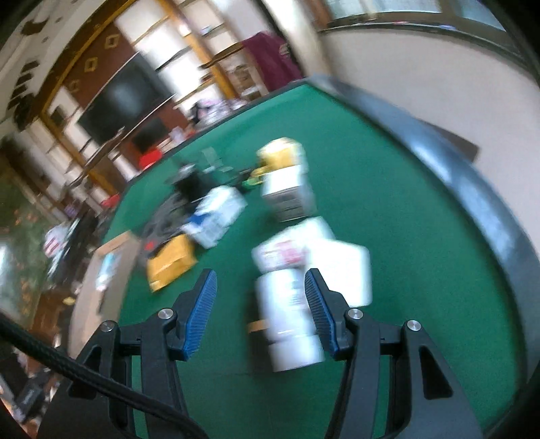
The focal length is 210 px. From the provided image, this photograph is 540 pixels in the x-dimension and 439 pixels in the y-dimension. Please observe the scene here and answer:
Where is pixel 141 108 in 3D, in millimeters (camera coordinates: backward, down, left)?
(-1668, -1175, 1217)

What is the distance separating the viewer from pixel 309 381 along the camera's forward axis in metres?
0.122

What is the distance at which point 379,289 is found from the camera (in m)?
0.141

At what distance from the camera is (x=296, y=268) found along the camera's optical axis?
162 mm

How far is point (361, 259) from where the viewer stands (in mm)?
138

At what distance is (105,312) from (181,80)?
2162 millimetres

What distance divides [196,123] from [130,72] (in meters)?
0.961

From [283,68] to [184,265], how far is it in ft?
3.664

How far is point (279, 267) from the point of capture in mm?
165

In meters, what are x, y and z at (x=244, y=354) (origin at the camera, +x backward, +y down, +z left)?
(-0.159, 0.117, 0.013)

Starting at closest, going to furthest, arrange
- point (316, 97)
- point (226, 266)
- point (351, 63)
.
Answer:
point (226, 266)
point (316, 97)
point (351, 63)

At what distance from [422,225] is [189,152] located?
1.923ft

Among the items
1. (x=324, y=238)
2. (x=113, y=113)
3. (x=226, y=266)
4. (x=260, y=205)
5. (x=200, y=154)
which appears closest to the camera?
(x=324, y=238)

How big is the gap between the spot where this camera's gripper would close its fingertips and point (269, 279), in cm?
3.2

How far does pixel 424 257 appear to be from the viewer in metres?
0.133

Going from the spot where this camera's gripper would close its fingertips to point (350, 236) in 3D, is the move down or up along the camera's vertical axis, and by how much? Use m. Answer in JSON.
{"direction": "up", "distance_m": 0.023}

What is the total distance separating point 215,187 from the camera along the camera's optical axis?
0.356 metres

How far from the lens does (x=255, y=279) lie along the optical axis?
205mm

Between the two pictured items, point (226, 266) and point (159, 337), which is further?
point (226, 266)

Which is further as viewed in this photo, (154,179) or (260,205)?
(154,179)

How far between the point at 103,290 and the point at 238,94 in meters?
1.984

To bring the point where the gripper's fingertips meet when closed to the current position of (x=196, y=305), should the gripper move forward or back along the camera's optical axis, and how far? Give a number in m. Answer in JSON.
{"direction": "back", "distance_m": 0.045}

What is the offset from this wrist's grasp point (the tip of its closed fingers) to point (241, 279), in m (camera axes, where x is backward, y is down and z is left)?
(-0.084, 0.023, 0.020)

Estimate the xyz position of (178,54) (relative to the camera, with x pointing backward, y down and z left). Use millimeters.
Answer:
(-1421, -1636, 789)

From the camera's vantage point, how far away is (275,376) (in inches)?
5.32

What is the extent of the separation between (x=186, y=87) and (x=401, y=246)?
7.382ft
